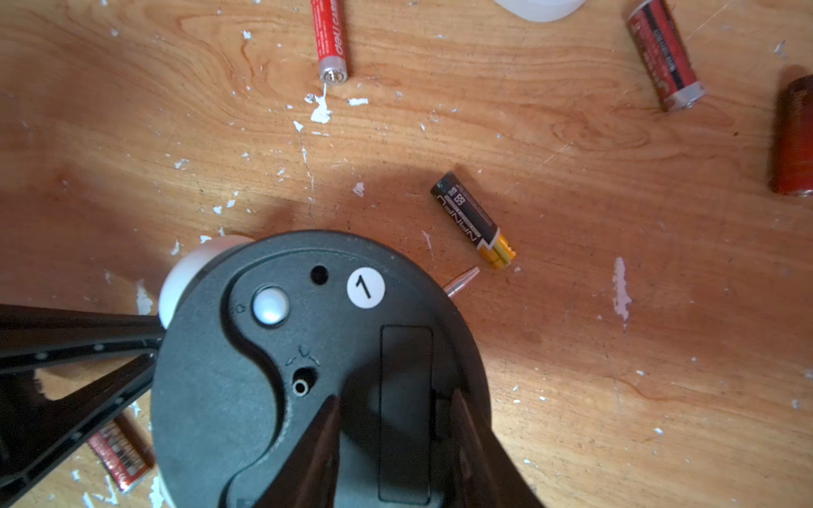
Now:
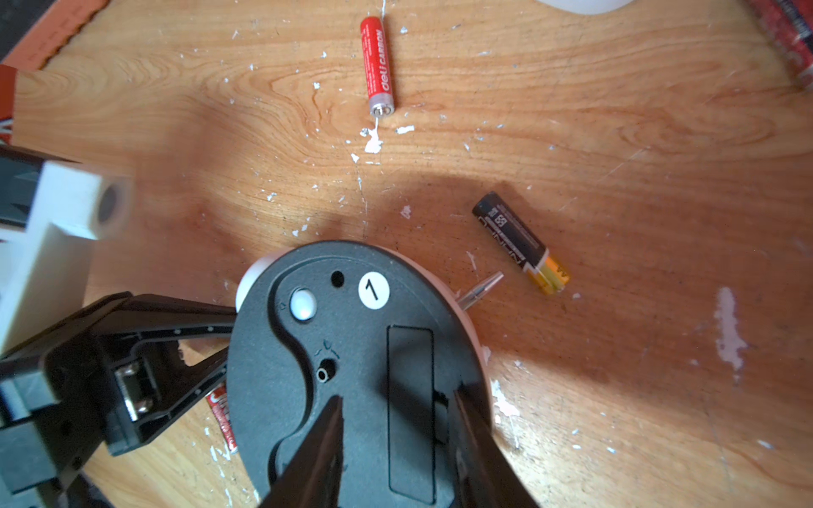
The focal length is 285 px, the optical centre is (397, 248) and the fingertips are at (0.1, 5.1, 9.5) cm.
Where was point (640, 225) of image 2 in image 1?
[565, 207]
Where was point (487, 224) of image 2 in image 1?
[446, 202]
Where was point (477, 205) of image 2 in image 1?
[436, 184]
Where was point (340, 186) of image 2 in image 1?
[279, 157]
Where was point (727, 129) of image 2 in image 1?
[622, 135]
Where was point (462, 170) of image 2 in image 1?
[418, 150]
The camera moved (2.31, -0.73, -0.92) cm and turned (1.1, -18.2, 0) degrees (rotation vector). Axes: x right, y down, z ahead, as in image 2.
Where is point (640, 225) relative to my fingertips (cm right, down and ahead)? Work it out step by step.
Same point in image 1: (565, 207)
Lens distortion: small
With the camera's turn undone = (565, 207) rotated by (-1.1, 18.2, 0) degrees = (721, 201)
Parallax in x = 721 − 640 = 81 px
Pixels from centre = 721 − 397 = 324 px
Depth = (focal length × move right − pixels from centre × move ahead) ÷ parallax = (285 × 2.31 − 324 × (-0.92)) ÷ 81 = (658.35 − (-298.08)) ÷ 81 = 956.43 ÷ 81 = 11.8 cm
Right of the camera = (x − centre x) × depth ÷ focal length = (640 − 397) × 11.8 ÷ 285 = 10.1 cm
Down from the camera = (y − centre y) × depth ÷ focal length = (225 − 248) × 11.8 ÷ 285 = -1.0 cm
From the fingertips = (right, down, depth) − fingertips = (10.1, -1.0, 11.8) − (0.1, 5.1, 9.5) = (10.0, -6.1, 2.3) cm
If I closed now, would that point be between the fingertips? no
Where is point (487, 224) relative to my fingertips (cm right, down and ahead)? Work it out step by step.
Same point in image 1: (446, 202)
Lens distortion: small
With the camera's turn undone = (446, 202) rotated by (-1.1, 18.2, 0) degrees = (548, 203)
Parallax in x = 548 − 487 = 61 px
Pixels from centre = 548 − 397 = 151 px
Depth = (focal length × move right − pixels from centre × move ahead) ÷ parallax = (285 × 2.31 − 151 × (-0.92)) ÷ 61 = (658.35 − (-138.92)) ÷ 61 = 797.27 ÷ 61 = 13.1 cm
Right of the camera = (x − centre x) × depth ÷ focal length = (487 − 397) × 13.1 ÷ 285 = 4.1 cm
Down from the camera = (y − centre y) × depth ÷ focal length = (224 − 248) × 13.1 ÷ 285 = -1.1 cm
From the fingertips = (right, down, depth) − fingertips = (4.1, -1.1, 13.1) − (0.1, 5.1, 9.5) = (4.0, -6.2, 3.6) cm
If I closed now, would that point be between the fingertips? no
